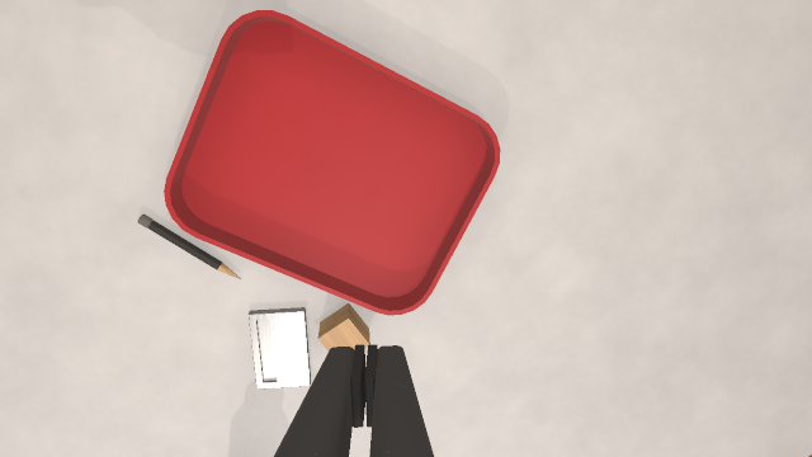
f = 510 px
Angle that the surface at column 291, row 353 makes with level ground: 0 degrees
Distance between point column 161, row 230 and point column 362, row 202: 6.7 inches
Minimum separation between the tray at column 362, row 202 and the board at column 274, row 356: 1.4 inches
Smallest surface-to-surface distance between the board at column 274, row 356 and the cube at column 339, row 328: 0.5 inches
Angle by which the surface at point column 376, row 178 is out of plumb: 90 degrees
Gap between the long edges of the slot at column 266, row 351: 0.5 inches
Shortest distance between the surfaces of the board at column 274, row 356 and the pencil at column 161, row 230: 1.3 inches
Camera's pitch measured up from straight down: 17 degrees
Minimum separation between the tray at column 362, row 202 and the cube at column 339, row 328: 0.6 inches
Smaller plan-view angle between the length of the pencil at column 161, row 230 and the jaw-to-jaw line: 38 degrees
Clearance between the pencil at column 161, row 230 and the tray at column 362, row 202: 0.7 inches
